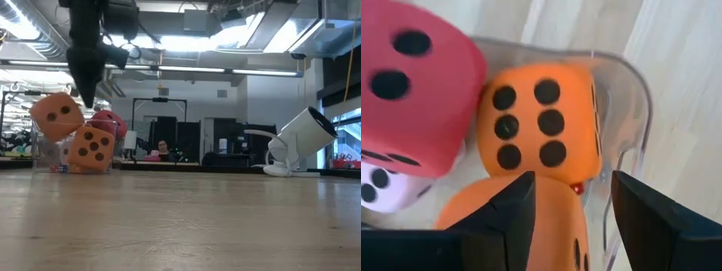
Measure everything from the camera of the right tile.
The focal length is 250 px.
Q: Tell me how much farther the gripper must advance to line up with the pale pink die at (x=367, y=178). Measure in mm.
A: 83 millimeters
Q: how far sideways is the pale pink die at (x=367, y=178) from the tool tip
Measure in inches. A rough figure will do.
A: left 6 inches
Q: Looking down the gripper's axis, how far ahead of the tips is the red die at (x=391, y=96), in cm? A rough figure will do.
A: 3 centimeters
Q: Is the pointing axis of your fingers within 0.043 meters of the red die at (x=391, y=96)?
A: no
